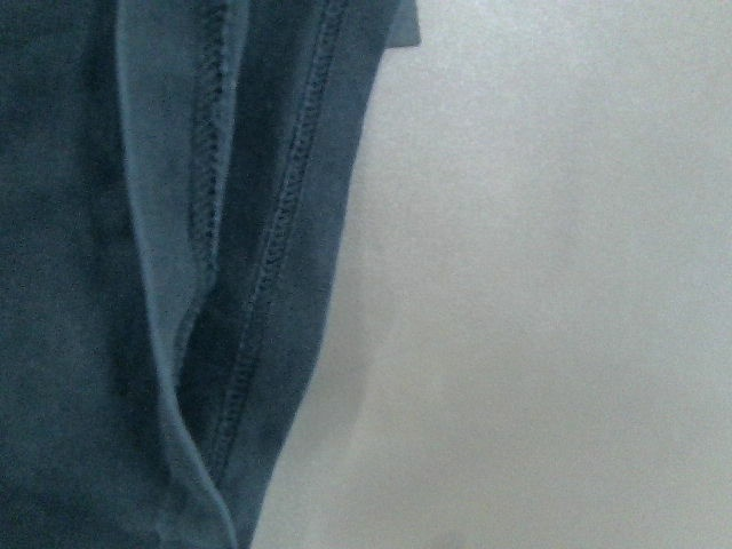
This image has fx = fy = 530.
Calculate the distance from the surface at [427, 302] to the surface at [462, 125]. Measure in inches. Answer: About 2.2 inches
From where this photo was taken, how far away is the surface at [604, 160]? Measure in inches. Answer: About 7.0 inches
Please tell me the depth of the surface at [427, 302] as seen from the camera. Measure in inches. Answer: About 6.6 inches
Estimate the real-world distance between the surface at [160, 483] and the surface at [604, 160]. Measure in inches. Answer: About 6.7 inches
